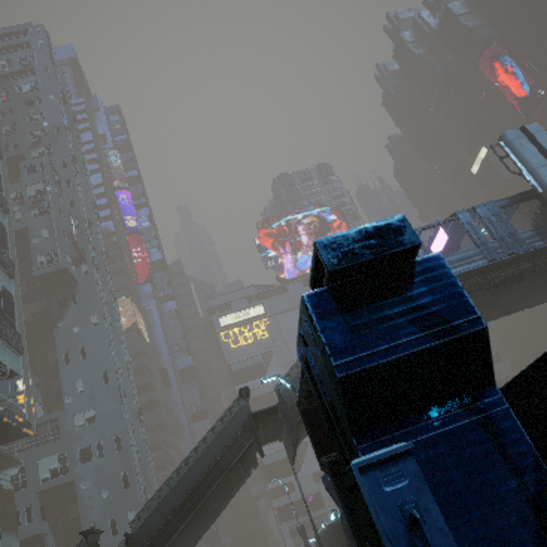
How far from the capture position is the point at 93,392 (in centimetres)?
4015

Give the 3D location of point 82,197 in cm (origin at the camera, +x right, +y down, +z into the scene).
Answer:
(-2193, -841, 5508)

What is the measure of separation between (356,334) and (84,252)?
156 feet

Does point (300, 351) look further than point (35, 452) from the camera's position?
No

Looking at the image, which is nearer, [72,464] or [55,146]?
[72,464]

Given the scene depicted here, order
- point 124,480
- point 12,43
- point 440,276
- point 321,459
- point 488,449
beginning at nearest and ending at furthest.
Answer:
point 488,449, point 440,276, point 321,459, point 124,480, point 12,43

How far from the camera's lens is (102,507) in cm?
3518

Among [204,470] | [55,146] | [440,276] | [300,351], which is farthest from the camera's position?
[55,146]

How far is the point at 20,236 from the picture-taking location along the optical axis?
4668 centimetres

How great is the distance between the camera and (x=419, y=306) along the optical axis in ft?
17.1

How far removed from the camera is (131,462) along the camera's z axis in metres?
37.1

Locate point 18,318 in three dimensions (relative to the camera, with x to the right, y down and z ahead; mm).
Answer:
(-16859, 3102, 31088)

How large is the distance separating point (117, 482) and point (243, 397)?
23982mm

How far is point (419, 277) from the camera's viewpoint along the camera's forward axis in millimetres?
5425

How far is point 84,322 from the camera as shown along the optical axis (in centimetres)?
4379

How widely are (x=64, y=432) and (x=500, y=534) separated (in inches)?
1595

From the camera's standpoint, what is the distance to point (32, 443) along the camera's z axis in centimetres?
3872

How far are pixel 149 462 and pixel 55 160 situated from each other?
35284mm

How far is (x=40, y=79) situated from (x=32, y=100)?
3.81 m

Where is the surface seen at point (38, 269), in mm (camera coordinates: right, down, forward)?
(-21404, -186, 43055)

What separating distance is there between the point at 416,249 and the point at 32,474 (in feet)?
134

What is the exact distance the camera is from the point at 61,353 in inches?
1658
